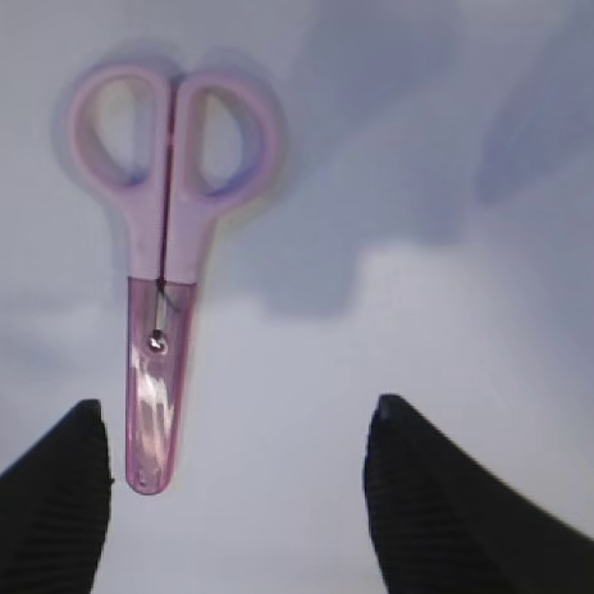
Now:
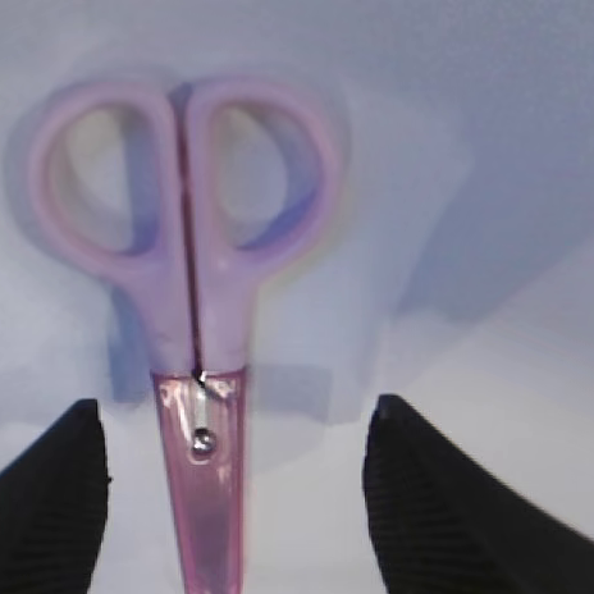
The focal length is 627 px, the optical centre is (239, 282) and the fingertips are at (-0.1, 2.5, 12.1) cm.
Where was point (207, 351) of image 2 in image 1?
[168, 265]
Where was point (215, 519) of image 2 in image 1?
[158, 407]
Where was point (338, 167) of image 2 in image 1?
[276, 142]
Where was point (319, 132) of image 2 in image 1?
[264, 113]
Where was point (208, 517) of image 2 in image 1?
[152, 404]
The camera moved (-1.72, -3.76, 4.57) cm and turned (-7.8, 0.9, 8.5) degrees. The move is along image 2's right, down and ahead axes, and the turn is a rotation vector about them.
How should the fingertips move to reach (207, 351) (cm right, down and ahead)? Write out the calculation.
Match in image 1: (168, 265)
Lens distortion: small
Corrected for the turn = (168, 265) rotated by (7.8, -0.9, -8.5) degrees = (149, 191)
Parallax in y = 191 − 351 = -160 px
Pixels from centre = 191 − 282 = -91 px
Depth = (focal length × move down − pixels from centre × move ahead) ÷ parallax = (627 × (-3.76) − (-91) × 4.57) ÷ (-160) = (-2357.52 − (-415.87)) ÷ (-160) = -1941.65 ÷ (-160) = 12.1 cm
Right of the camera = (x − centre x) × depth ÷ focal length = (207 − 239) × 12.1 ÷ 627 = -0.6 cm
Down from the camera = (y − centre y) × depth ÷ focal length = (351 − 282) × 12.1 ÷ 627 = 1.3 cm
From the fingertips = (right, down, depth) − fingertips = (-0.6, 1.3, 12.1) − (-0.1, 2.5, 12.1) = (-0.5, -1.2, 0.0) cm
Between the fingers? maybe
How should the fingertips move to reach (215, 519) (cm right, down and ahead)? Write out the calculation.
Match in image 1: (158, 407)
Lens distortion: small
Corrected for the turn = (158, 407) rotated by (7.8, -0.9, -8.5) degrees = (162, 332)
Parallax in y = 332 − 519 = -187 px
Pixels from centre = 332 − 282 = 50 px
Depth = (focal length × move down − pixels from centre × move ahead) ÷ parallax = (627 × (-3.76) − 50 × 4.57) ÷ (-187) = (-2357.52 − 228.5) ÷ (-187) = -2586.02 ÷ (-187) = 13.8 cm
Right of the camera = (x − centre x) × depth ÷ focal length = (215 − 239) × 13.8 ÷ 627 = -0.5 cm
Down from the camera = (y − centre y) × depth ÷ focal length = (519 − 282) × 13.8 ÷ 627 = 5.2 cm
From the fingertips = (right, down, depth) − fingertips = (-0.5, 5.2, 13.8) − (-0.1, 2.5, 12.1) = (-0.4, 2.7, 1.7) cm
Between the fingers? no
